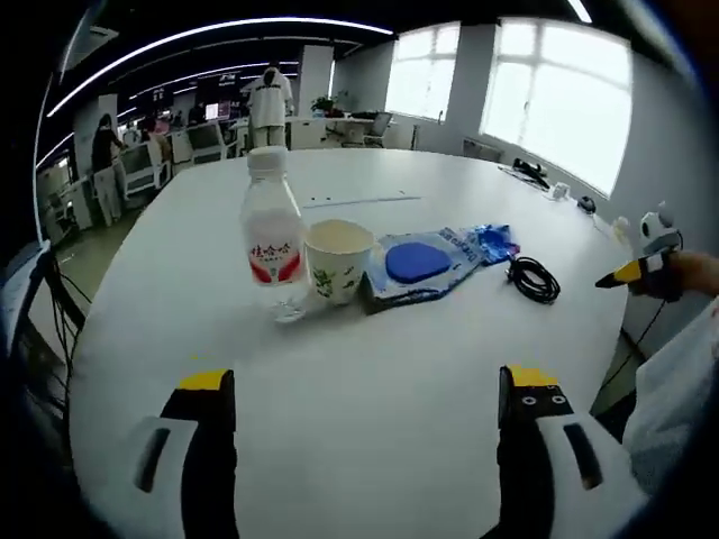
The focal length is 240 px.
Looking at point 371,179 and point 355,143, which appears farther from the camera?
point 355,143

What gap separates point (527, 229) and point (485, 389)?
510 mm

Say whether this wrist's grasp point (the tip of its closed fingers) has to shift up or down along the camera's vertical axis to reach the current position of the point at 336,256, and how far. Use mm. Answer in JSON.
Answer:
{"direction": "up", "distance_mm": 60}

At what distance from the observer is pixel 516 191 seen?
0.853 meters

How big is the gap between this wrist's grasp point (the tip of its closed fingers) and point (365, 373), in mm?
100

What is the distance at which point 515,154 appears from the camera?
2.012 metres

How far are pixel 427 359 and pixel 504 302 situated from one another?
6.52 inches

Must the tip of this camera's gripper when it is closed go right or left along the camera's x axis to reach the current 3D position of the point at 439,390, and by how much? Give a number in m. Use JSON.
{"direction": "right", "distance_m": 0.073}

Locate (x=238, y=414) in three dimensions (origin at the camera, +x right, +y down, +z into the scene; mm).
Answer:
(-113, 131, 157)

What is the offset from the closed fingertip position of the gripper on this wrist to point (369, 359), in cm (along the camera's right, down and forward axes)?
(0.5, 4.1, 9.8)

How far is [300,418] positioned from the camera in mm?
168

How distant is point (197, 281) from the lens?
0.895ft

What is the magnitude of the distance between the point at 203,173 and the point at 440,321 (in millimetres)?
865

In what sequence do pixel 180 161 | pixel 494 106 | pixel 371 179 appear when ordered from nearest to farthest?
pixel 371 179, pixel 494 106, pixel 180 161

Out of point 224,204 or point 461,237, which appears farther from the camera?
point 224,204

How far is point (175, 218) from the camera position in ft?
1.316

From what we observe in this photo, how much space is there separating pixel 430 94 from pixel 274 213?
4.025 m

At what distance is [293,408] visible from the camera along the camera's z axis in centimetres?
17.4

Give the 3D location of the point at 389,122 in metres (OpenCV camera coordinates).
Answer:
(0.306, -1.941, 2.764)

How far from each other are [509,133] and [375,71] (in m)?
3.647

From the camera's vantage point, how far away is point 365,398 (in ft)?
0.625

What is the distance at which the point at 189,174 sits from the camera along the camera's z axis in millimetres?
649

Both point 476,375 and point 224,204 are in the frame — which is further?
point 224,204

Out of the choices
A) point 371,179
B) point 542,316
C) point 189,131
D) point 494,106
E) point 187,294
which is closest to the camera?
point 187,294

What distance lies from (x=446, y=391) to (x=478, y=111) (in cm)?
318.6

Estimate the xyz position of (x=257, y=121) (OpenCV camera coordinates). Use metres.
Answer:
(-1.177, -1.572, 2.017)

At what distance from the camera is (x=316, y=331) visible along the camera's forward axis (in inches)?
9.55
